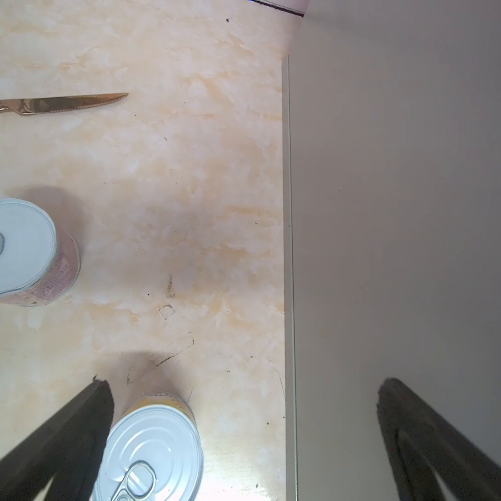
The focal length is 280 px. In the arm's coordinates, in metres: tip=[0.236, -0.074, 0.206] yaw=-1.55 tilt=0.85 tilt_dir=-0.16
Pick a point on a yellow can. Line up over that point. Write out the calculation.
Yellow can: pixel (153, 450)
Where the gripper would land: (197, 370)
Gap right in the picture ~ -0.033 m
Gap up in the picture ~ -0.046 m
Picture right, in the arm's axes = (cos(yaw), sin(yaw)) = (cos(-1.55), sin(-1.55)) = (0.021, -1.000)
Picture up, in the arm's axes = (-sin(yaw), cos(yaw)) = (1.000, 0.021)
Move = gap right * picture right + gap up * picture up = -0.033 * (0.021, -1.000) + (-0.046) * (1.000, 0.021) = (-0.047, 0.032) m
Target = tip + move = (0.236, -0.074) + (-0.047, 0.032) = (0.189, -0.042) m
Length of the move = sqrt((-0.047)**2 + 0.032**2) = 0.057 m
Lined up to begin with (within 0.02 m)? 0.057 >= 0.02, so no
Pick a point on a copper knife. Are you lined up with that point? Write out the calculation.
Copper knife: pixel (10, 106)
Where the gripper would land: (197, 370)
Gap right in the picture ~ -0.221 m
Gap up in the picture ~ 0.255 m
Picture right, in the arm's axes = (cos(yaw), sin(yaw)) = (cos(-1.55), sin(-1.55)) = (0.021, -1.000)
Picture up, in the arm's axes = (-sin(yaw), cos(yaw)) = (1.000, 0.021)
Move = gap right * picture right + gap up * picture up = -0.221 * (0.021, -1.000) + 0.255 * (1.000, 0.021) = (0.250, 0.226) m
Target = tip + move = (0.236, -0.074) + (0.250, 0.226) = (0.486, 0.152) m
Length of the move = sqrt(0.250**2 + 0.226**2) = 0.337 m
Lined up (within 0.02 m)? 0.337 >= 0.02, so no
